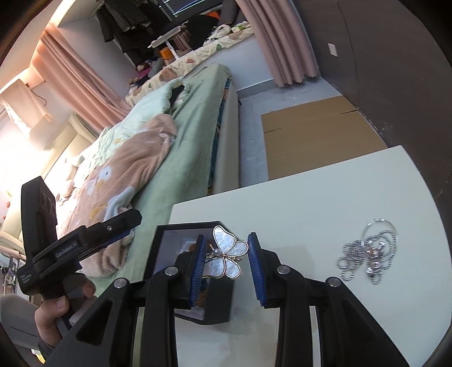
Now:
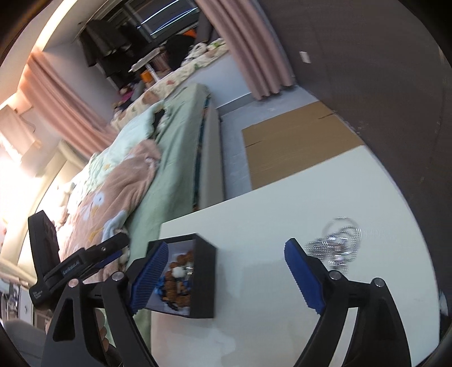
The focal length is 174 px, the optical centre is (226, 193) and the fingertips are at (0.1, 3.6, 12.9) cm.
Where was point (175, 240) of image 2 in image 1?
[192, 227]
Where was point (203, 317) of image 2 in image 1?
[217, 322]
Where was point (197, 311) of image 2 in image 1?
[213, 315]
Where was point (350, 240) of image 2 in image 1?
[387, 245]
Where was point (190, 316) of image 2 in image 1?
[203, 320]
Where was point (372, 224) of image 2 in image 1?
[407, 229]
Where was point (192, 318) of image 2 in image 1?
[204, 324]
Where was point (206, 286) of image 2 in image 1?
[224, 285]
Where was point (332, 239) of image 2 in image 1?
[369, 243]
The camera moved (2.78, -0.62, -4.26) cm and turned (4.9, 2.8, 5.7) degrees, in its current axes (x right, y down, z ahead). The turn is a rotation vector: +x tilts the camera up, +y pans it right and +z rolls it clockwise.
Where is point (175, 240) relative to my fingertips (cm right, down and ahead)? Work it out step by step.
Same point in image 1: (192, 227)
Lens distortion: too large to triangulate
Depth by eye ≈ 25.5 cm
Right of the camera ≈ -7.8 cm
Down from the camera ≈ 7.3 cm
Offset = (right, down, depth) − fingertips = (-7.8, 7.3, 25.5) − (0.1, 3.6, 12.9) = (-7.9, 3.7, 12.6) cm
Between the fingers? no
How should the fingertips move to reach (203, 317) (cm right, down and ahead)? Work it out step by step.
Same point in image 1: (217, 322)
Lens distortion: noticeable, but triangulation still works here
Without the rotation = (217, 322) rotated by (-4.9, -2.8, -5.7) degrees = (222, 348)
Disparity in y = 348 − 317 = 31 px
Pixels from centre = 348 − 193 = 155 px
Depth = (focal length × move down − pixels from centre × move ahead) / disparity = (174 × (-0.62) − 155 × (-4.26)) / 31 = (-107.88 − (-660.3)) / 31 = 552.42 / 31 = 17.8 cm
Right of the camera ≈ -2.9 cm
Down from the camera ≈ 15.7 cm
Offset = (right, down, depth) − fingertips = (-2.9, 15.7, 17.8) − (0.1, 3.6, 12.9) = (-3.0, 12.1, 4.9) cm
Between the fingers? no
